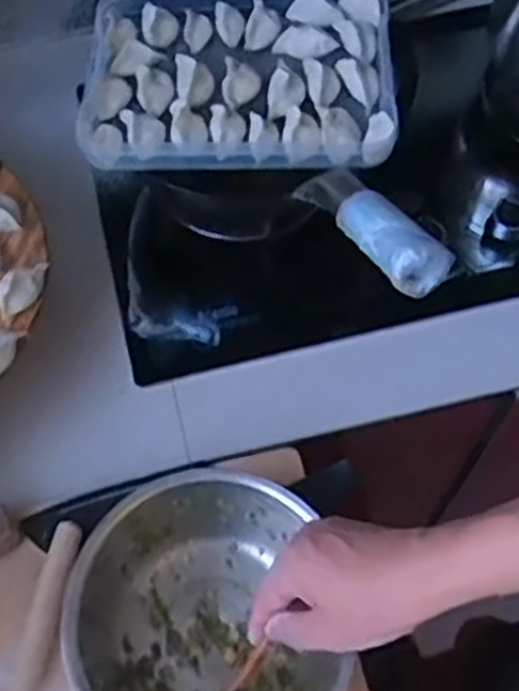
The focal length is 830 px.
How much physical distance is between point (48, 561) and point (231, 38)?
0.53 meters

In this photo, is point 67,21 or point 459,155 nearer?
point 67,21

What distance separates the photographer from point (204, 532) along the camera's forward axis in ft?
2.37

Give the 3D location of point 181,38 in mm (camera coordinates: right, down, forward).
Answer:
(-81, -315, 831)

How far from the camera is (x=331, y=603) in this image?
1.817 feet

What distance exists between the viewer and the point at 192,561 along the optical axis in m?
0.72

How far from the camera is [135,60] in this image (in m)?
0.82

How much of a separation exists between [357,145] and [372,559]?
361 millimetres

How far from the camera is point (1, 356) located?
712 mm

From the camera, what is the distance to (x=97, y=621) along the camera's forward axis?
2.311 ft

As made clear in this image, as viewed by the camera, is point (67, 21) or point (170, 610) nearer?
point (170, 610)

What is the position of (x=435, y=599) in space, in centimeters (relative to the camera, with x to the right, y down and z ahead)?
(10.7, 15.5, 53.0)

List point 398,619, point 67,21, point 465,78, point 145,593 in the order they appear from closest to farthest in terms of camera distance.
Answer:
point 398,619 → point 145,593 → point 67,21 → point 465,78

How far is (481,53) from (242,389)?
1.906 feet

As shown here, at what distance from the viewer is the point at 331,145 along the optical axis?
73.1 centimetres

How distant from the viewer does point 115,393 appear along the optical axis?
83.4 cm

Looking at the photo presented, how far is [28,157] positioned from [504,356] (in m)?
0.65

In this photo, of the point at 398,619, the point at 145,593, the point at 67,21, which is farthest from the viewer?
the point at 67,21

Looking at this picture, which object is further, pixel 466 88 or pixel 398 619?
pixel 466 88

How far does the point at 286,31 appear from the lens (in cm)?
80.7

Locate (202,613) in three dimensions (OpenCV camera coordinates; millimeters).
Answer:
(-48, 222, 712)

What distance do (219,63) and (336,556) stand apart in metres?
0.49

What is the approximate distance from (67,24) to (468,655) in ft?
2.69
